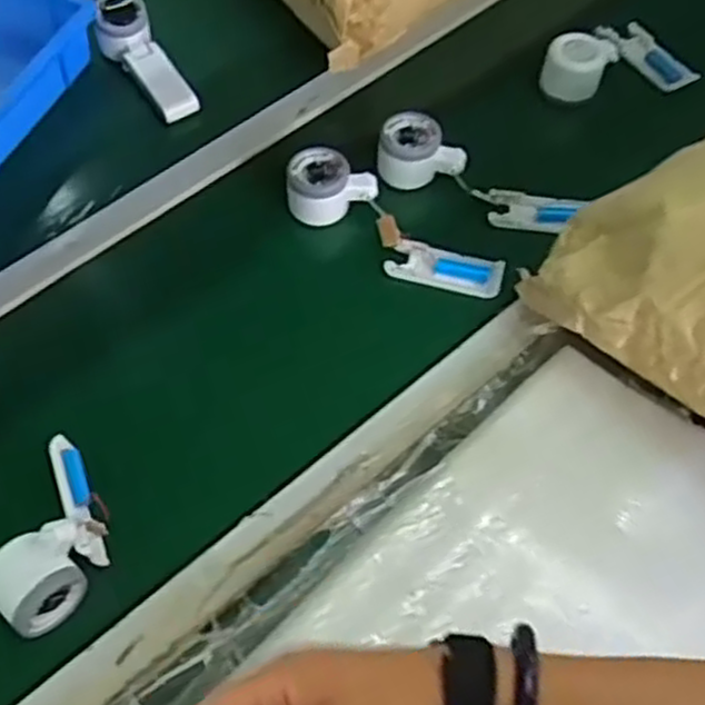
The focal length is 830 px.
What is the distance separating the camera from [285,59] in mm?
1061

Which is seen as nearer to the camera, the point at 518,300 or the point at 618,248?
the point at 618,248

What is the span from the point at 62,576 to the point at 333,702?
27.8cm

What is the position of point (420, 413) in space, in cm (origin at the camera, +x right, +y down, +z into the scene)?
(5.6, 5.1, 69.3)

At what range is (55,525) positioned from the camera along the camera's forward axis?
583 millimetres

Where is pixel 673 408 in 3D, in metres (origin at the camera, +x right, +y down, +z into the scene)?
(0.266, 0.047, 0.711)

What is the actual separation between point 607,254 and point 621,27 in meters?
0.425

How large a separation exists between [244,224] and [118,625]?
0.385 meters

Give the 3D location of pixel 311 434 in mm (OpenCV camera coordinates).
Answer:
(-37, 74, 751)

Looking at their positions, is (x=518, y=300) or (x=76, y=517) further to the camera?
(x=518, y=300)

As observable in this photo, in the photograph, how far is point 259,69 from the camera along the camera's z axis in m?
1.083

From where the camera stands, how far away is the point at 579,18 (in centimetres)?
108.5

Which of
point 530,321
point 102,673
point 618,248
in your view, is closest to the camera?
point 102,673

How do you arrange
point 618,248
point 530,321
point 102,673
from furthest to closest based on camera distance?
point 530,321
point 618,248
point 102,673

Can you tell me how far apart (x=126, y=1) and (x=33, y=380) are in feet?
1.380

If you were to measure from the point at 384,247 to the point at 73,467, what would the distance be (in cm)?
34.6

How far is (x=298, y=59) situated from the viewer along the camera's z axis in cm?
105.0

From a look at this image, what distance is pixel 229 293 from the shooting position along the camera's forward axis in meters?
0.772

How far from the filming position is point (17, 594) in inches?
22.53

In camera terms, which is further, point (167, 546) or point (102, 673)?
point (167, 546)

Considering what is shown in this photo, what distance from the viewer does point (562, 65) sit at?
2.853 ft

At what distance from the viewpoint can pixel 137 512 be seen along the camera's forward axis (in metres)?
0.773

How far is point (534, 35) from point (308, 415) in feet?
2.183
